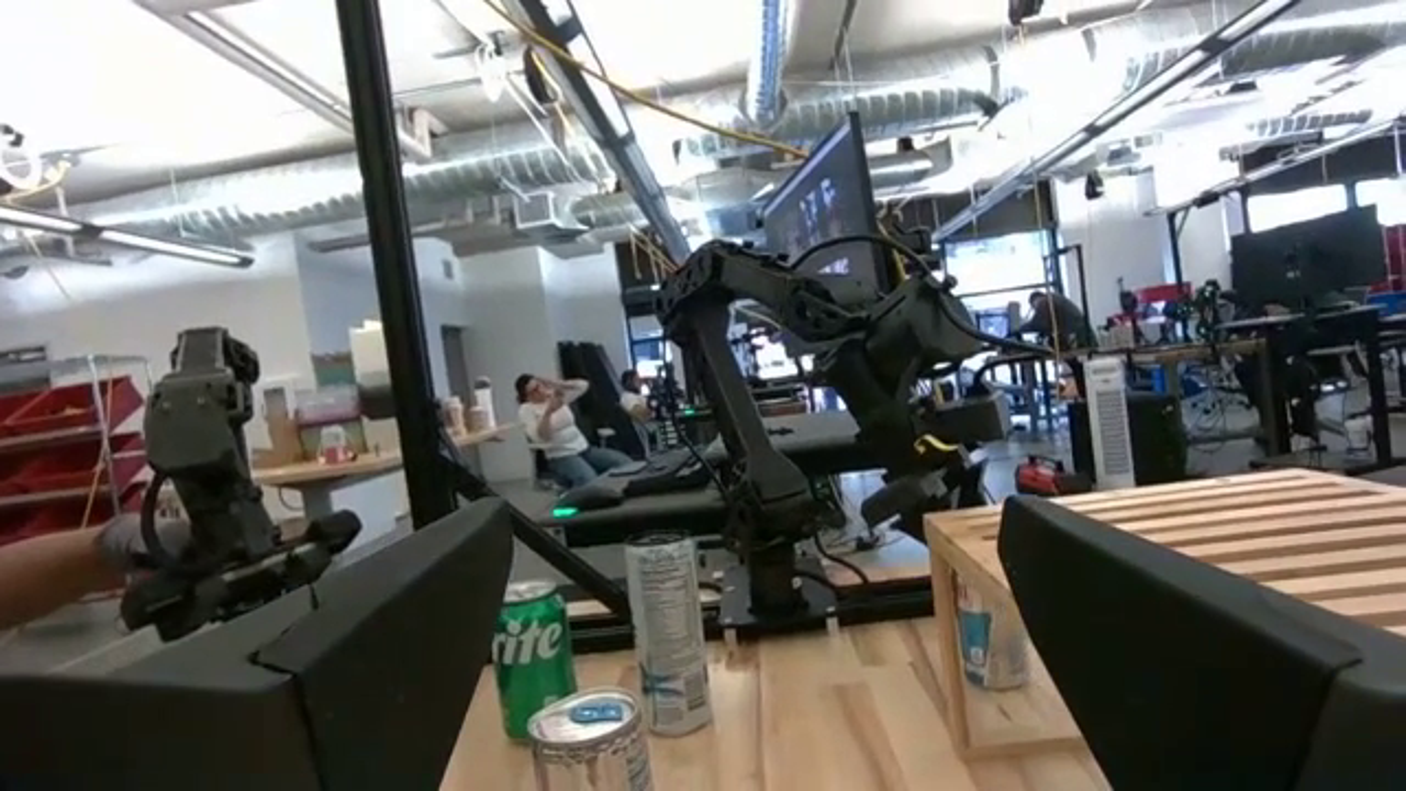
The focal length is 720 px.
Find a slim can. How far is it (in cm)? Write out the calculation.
Position in the image: (662, 556)
Endpoints: (657, 536), (680, 734)
Apparent size = √((680 − 657)² + (734 − 536)²) = 199 px
Real size ≈ 15.9 cm
Depth = focal length × real size ÷ apparent size = 720 × 15.9 ÷ 199 = 57.5 cm
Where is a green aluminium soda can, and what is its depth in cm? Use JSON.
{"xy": [534, 669], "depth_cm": 58.3}
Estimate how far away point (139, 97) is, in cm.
377.2
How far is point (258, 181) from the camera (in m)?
4.60
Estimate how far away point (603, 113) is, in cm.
389.7
